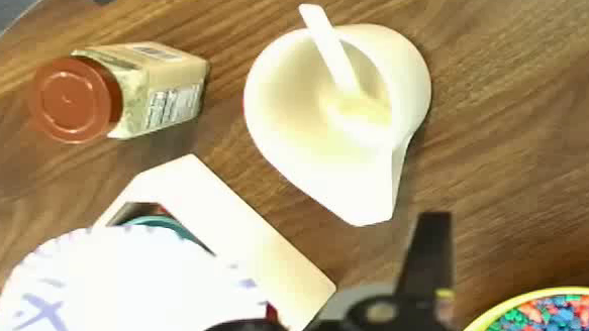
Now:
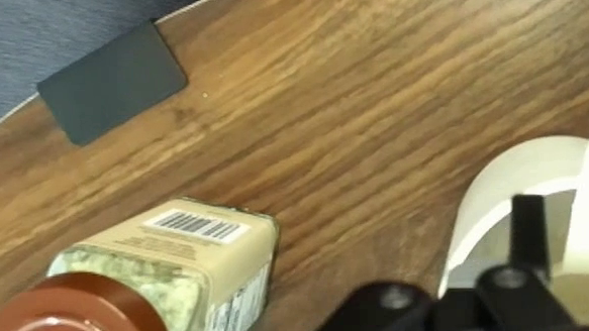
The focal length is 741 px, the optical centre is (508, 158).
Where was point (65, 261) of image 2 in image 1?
[78, 52]
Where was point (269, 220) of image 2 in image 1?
[204, 60]
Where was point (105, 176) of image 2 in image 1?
[113, 25]
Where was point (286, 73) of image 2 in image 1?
out of view
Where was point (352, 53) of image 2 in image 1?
out of view
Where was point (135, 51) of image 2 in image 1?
out of view
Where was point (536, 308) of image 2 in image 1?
on the gripper
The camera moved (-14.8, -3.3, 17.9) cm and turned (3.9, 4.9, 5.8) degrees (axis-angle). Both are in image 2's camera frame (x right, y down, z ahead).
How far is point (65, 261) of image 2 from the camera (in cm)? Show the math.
In image 1: (78, 52)
Lens distortion: small
Without the rotation = (78, 52) rotated by (-3.9, -4.9, -5.8) degrees = (-15, 148)
Disparity in y = 148 − 261 = -113 px
Pixels from centre = 148 − 158 = -10 px
Depth = (focal length × move down − pixels from centre × move ahead) ÷ disparity = (741 × (-3.3) − (-10) × 17.9) ÷ (-113) = (-2445.3 − (-179)) ÷ (-113) = -2266.3 ÷ (-113) = 20.1 cm
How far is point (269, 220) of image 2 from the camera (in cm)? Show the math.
In image 1: (204, 60)
Lens distortion: small
Without the rotation = (204, 60) rotated by (-3.9, -4.9, -5.8) degrees = (123, 143)
Disparity in x = 123 − 269 = -146 px
Pixels from centre = 123 − 508 = -385 px
Depth = (focal length × move right − pixels from centre × move ahead) ÷ disparity = (741 × (-14.8) − (-385) × 17.9) ÷ (-146) = (-10966.8 − (-6891.5)) ÷ (-146) = -4075.3 ÷ (-146) = 27.9 cm
